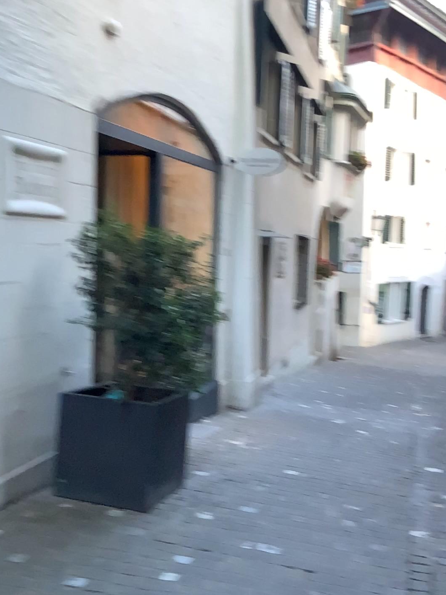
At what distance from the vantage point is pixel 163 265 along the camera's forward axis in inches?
155

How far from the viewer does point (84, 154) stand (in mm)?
4211

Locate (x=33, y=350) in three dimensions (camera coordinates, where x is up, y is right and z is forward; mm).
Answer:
(-310, -1110, 3953)

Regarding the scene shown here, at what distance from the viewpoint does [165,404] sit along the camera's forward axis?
12.9ft

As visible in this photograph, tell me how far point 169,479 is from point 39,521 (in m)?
0.80

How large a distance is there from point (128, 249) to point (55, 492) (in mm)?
1457

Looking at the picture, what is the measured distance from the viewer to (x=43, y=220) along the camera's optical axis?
388 cm

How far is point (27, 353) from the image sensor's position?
3.94 meters

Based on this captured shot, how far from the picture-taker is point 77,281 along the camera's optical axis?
4033mm

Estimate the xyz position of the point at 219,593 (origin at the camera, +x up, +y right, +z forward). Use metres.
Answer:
(-1.24, -0.01, 2.81)

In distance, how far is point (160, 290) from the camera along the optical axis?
3.91 metres

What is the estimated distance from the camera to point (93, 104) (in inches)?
166

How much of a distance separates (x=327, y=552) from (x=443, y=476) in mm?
1947

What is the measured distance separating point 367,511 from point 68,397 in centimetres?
193

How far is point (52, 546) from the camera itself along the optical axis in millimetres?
3166

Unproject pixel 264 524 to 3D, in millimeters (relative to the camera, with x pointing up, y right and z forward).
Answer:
(-1255, 227, 3710)
